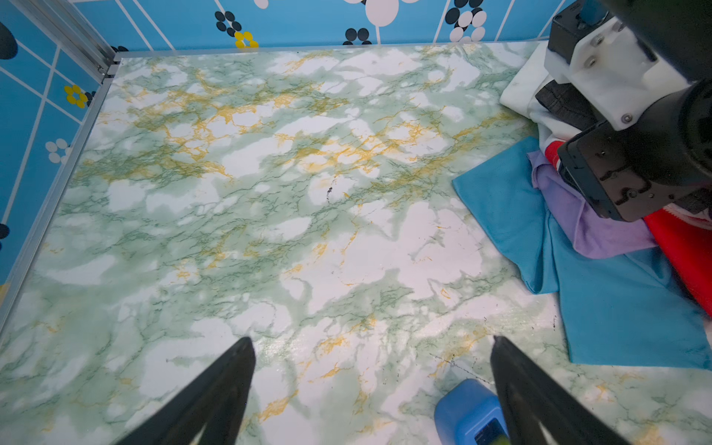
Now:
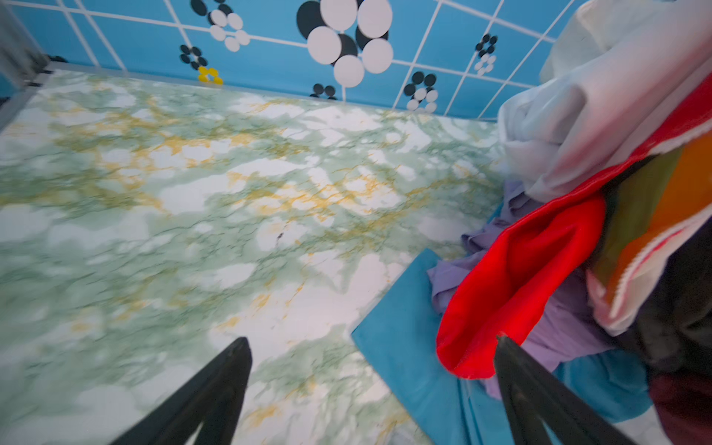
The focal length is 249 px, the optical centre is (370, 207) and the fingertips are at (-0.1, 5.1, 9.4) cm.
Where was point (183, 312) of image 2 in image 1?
[256, 261]
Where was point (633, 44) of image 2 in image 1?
out of view
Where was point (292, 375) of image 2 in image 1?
[354, 312]
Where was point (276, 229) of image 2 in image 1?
[325, 184]
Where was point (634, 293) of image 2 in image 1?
out of view
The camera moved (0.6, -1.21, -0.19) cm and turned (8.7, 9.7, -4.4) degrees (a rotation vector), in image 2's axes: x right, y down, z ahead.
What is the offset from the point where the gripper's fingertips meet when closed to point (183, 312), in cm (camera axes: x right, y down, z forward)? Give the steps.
In image 1: (256, 261)
Lens distortion: small, but non-square pixels can throw off triangulation
Depth by eye ≈ 24.4 cm
Right of the camera ≈ -18.5 cm
Down from the camera ≈ 9.7 cm
From the fingertips = (right, down, depth) − fingertips = (-18.5, 9.7, 24.4) − (-0.1, 5.1, 9.4) = (-18.4, 4.6, 15.0) cm
Would closing now pinch that exact spot? no
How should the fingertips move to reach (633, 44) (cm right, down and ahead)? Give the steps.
In image 1: out of view, so can't triangulate
Depth by eye ≈ 15.2 cm
Right of the camera ≈ 16.1 cm
Down from the camera ≈ -9.3 cm
From the fingertips = (right, down, depth) − fingertips = (16.1, -9.3, 15.2) − (-0.1, 5.1, 9.4) = (16.2, -14.4, 5.8) cm
Would closing now pinch that exact spot? no
